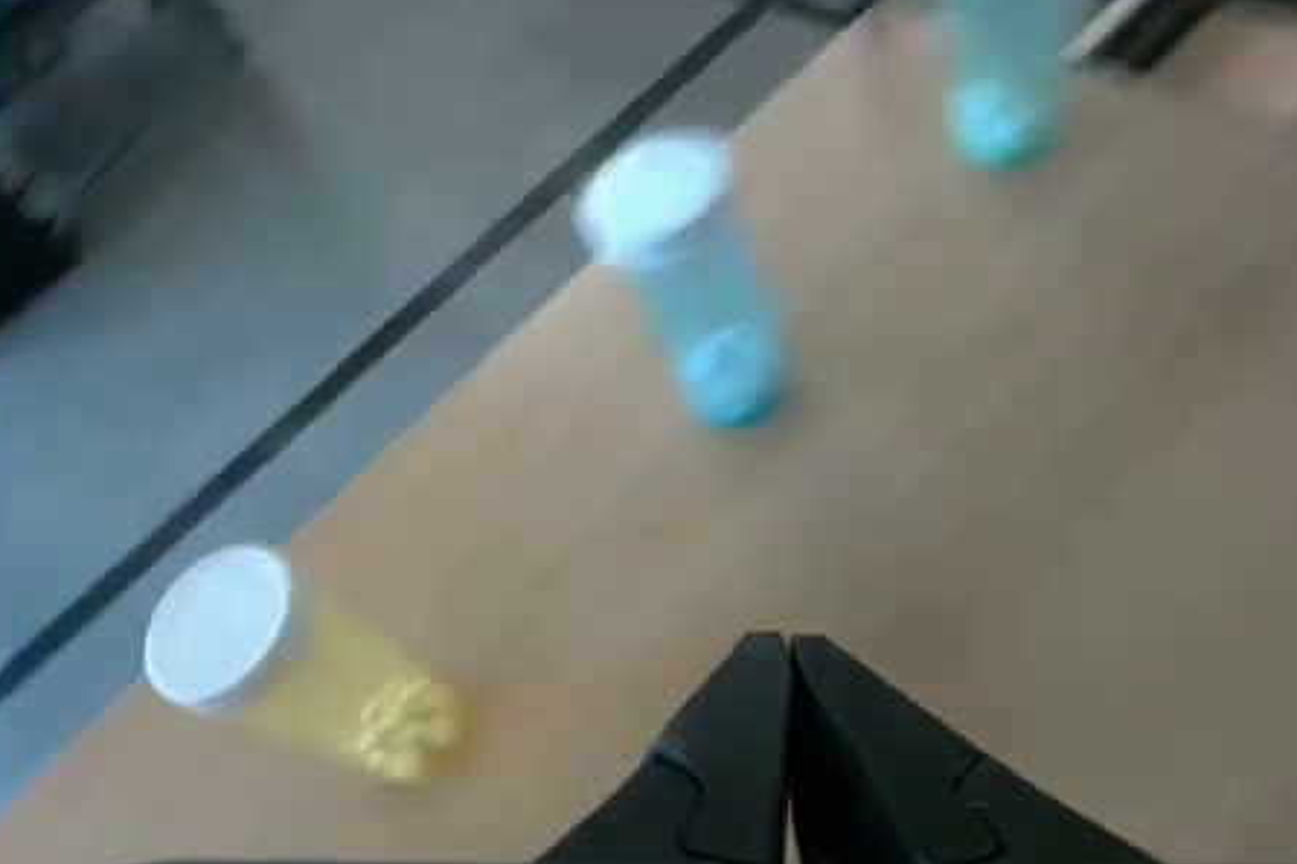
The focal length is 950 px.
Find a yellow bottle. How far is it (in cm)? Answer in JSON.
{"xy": [292, 670], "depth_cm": 15.2}
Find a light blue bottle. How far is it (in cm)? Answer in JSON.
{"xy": [696, 277], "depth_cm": 17.5}
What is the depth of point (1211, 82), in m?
0.414
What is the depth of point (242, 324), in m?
1.959
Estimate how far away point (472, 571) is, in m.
0.219
